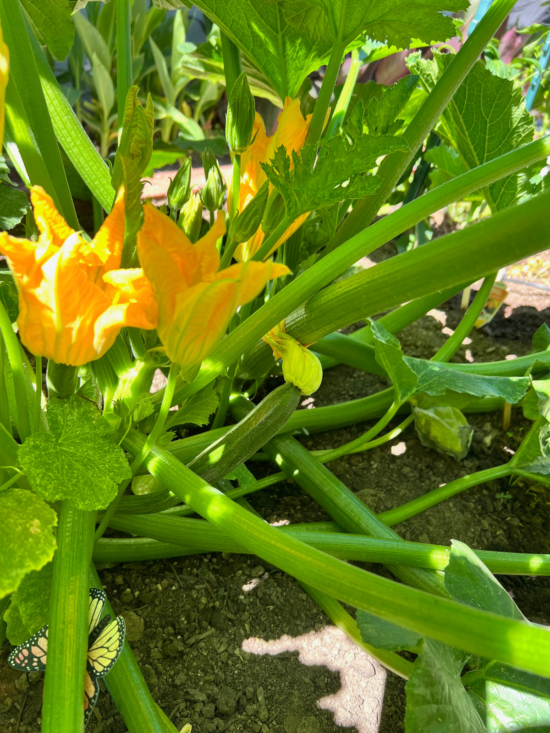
Is the orange squash blossom at pixel (194,286)'s width bigger than 3 inches?
yes
Camera-wise, the orange squash blossom at pixel (194,286) or the yellow squash flower at pixel (265,154), which is closer?
the orange squash blossom
Check the length of the yellow squash flower at pixel (265,154). Report lengths in inches. Round it.
about 6 inches
